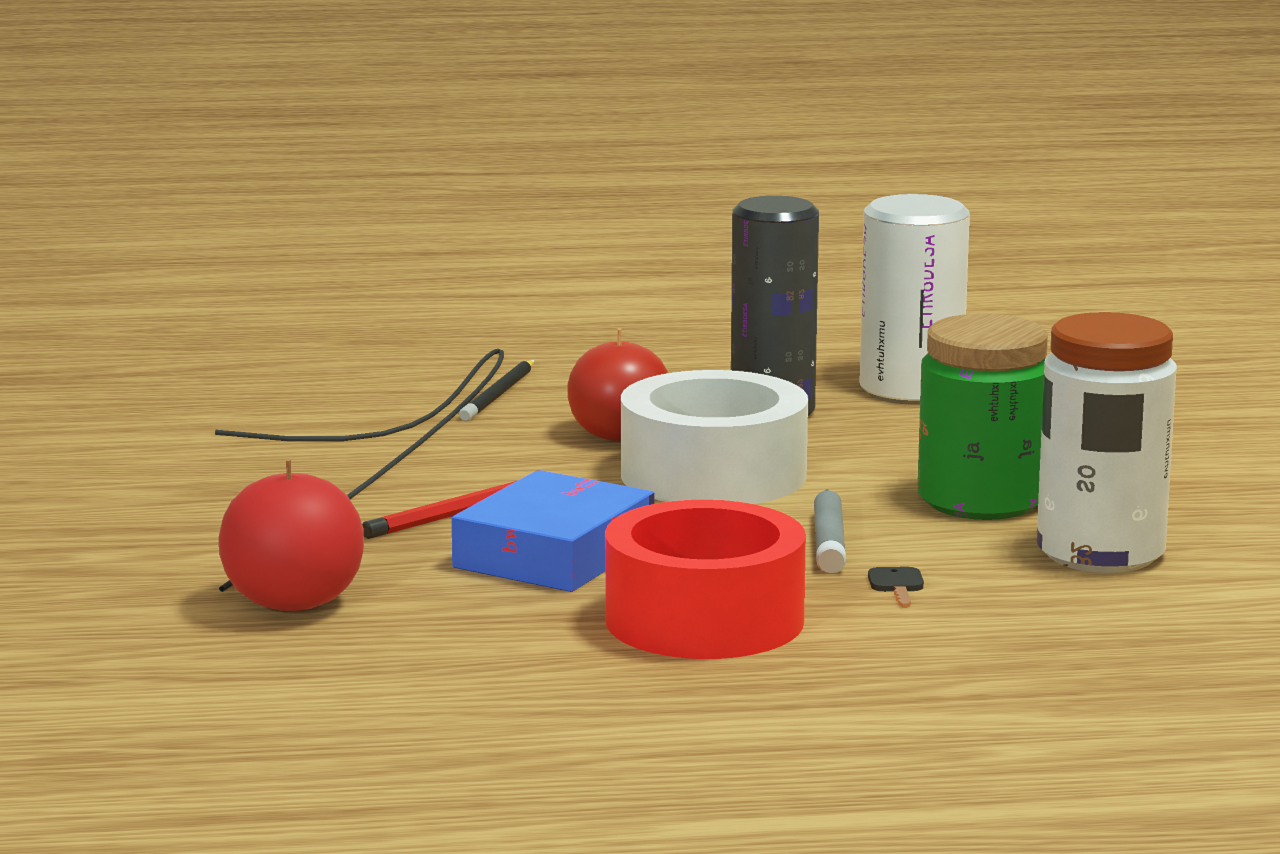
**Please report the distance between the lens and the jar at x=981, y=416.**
Around 165 centimeters

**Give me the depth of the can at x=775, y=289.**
Around 181 centimeters

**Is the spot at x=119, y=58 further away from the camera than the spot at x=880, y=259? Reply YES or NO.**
YES

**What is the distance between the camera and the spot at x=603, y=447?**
Around 180 centimeters

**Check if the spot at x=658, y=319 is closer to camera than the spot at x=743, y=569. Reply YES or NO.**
NO

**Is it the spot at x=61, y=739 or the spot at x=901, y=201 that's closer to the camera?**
The spot at x=61, y=739

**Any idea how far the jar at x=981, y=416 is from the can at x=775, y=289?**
Around 21 centimeters

